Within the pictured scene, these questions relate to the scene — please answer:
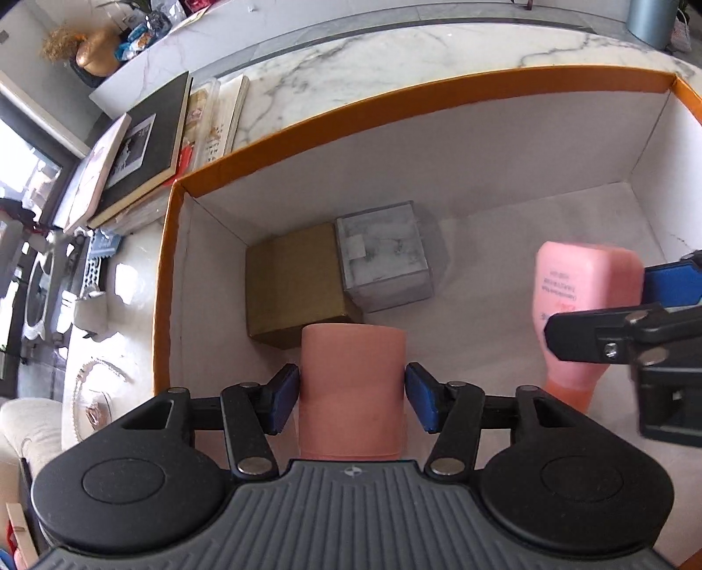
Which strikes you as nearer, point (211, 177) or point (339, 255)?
point (211, 177)

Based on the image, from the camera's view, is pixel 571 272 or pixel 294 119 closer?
pixel 571 272

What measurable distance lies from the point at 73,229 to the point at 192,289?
315 millimetres

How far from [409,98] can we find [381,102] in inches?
0.46

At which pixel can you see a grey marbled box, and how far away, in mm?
(381,255), 170 mm

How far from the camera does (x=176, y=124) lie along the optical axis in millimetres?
281

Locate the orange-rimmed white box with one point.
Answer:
(395,94)

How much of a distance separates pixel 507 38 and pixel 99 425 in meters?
0.625

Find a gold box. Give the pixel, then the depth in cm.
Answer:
(294, 284), 17.6 cm

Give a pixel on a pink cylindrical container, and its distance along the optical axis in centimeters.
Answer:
(352, 385), 13.1 centimeters

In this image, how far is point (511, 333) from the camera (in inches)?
6.99

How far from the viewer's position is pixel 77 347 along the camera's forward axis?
11.67 inches

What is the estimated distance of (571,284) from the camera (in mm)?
103

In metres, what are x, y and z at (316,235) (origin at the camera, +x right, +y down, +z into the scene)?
(-0.020, -0.032, 0.181)

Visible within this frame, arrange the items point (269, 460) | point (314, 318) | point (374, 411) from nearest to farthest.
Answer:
1. point (269, 460)
2. point (374, 411)
3. point (314, 318)

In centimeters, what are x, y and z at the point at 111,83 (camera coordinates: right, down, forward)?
(-147.7, -128.5, 126.7)

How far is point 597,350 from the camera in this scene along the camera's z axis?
83 mm

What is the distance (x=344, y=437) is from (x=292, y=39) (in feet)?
5.252

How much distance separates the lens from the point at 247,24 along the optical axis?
110.7cm

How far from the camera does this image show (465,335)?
18.6 cm

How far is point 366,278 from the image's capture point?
168mm
